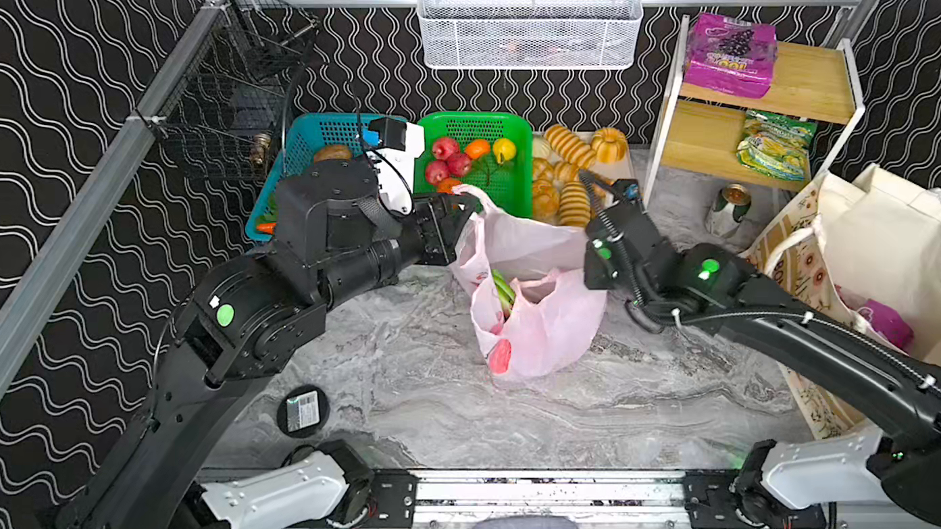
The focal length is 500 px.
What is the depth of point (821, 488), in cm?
56.9
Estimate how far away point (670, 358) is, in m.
0.903
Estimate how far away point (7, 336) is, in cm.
51.3
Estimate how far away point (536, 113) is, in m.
1.202
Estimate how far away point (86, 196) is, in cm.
63.0
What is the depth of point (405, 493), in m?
0.764
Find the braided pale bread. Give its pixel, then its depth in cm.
(544, 171), 113.1 cm
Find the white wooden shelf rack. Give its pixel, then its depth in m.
(817, 84), 0.871 m
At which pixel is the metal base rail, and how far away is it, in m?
(700, 502), 0.751 m
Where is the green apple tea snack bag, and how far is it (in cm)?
(776, 145), 97.4 cm
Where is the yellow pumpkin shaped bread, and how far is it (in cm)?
(609, 145), 117.9 cm
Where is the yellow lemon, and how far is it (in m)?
(503, 149), 1.159 m
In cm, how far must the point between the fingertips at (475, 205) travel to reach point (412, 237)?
11.4
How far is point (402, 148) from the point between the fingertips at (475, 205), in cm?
11.9
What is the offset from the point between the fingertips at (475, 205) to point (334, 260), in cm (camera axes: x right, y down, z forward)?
-10.0, 4.2, -17.0
